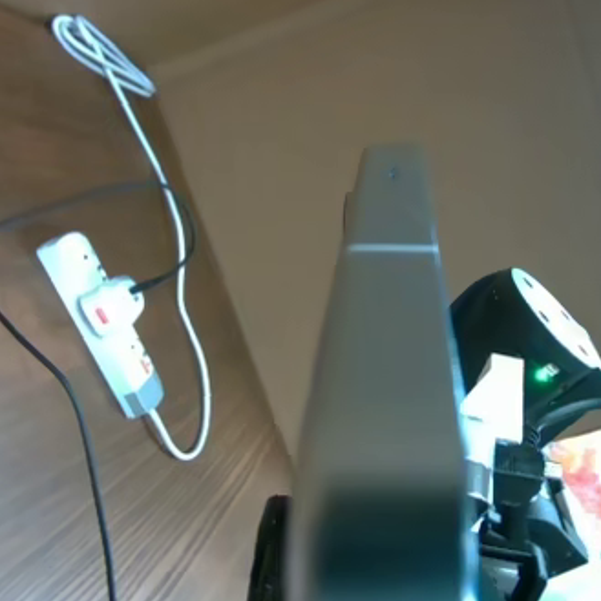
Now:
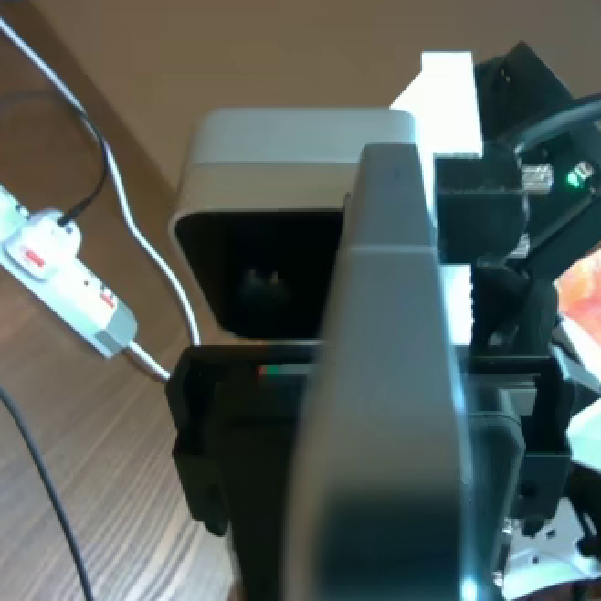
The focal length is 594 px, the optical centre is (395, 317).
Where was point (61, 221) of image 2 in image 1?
[132, 290]
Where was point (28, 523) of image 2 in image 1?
[19, 556]
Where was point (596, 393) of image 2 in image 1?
[582, 558]
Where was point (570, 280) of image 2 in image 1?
[561, 452]
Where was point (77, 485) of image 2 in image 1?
[69, 532]
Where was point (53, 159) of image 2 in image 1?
[136, 233]
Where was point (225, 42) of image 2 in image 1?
[307, 172]
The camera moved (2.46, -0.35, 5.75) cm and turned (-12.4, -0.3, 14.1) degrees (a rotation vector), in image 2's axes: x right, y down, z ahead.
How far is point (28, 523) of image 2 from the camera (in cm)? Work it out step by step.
In image 1: (19, 556)
Lens distortion: small
Without the rotation = (19, 556) rotated by (12.4, 0.3, -14.1) degrees = (100, 493)
Parallax in x = 100 - 28 = 72 px
Pixels from centre = 100 - 395 = -295 px
Depth = (focal length * move right - pixels from centre * move ahead) / parallax = (594 * 2.46 - (-295) * 5.75) / 72 = (1461.24 - (-1696.25)) / 72 = 3157.49 / 72 = 43.9 cm
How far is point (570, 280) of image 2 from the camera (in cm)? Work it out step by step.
In image 1: (561, 452)
Lens distortion: small
Without the rotation = (561, 452) rotated by (12.4, 0.3, -14.1) degrees = (573, 279)
Parallax in x = 573 - 570 = 3 px, too small to triangulate
Depth ≈ 250.5 cm
